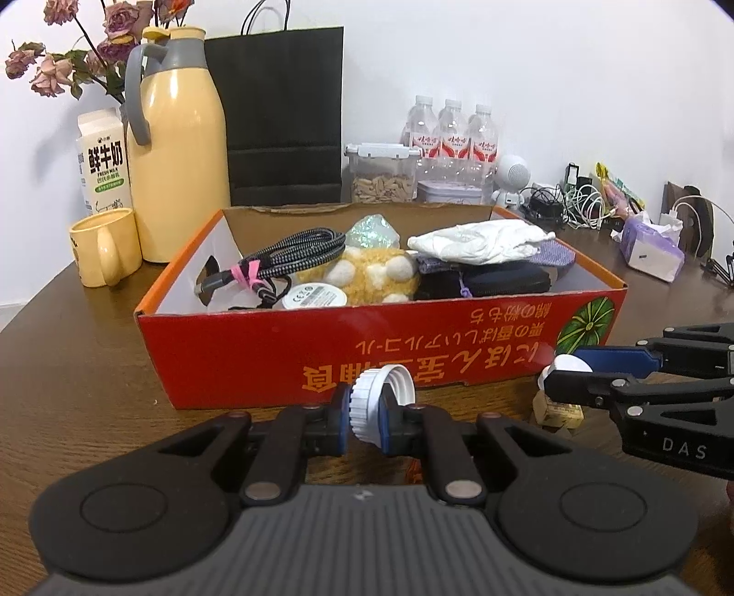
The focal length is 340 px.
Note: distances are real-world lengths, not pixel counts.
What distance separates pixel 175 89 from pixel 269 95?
172 mm

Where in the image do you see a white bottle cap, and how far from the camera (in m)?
[371,403], 0.132 m

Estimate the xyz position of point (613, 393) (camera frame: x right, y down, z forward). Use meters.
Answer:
(0.117, 0.041, 0.127)

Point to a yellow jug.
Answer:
[176,151]

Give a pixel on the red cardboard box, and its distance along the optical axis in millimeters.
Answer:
(321, 349), 177 millimeters

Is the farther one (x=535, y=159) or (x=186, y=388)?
(x=535, y=159)

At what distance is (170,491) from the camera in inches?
2.05

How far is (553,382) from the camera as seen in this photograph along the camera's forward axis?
0.556ft

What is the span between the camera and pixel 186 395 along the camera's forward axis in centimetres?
18.2

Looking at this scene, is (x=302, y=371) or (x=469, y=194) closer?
(x=302, y=371)

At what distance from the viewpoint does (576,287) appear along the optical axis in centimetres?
26.1

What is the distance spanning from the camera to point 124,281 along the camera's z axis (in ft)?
1.130

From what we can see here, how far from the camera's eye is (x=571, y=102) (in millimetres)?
604

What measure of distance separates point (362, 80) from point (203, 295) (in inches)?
20.61

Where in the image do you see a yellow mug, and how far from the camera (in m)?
(102,245), 0.290 m

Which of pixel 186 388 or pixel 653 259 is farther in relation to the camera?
pixel 653 259

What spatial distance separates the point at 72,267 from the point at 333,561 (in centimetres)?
57.9

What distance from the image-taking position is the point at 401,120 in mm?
593

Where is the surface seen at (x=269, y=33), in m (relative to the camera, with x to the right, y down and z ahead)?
(-0.147, -0.421, 0.389)

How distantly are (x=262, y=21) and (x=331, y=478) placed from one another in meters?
0.693

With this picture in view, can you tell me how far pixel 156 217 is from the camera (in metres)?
0.358
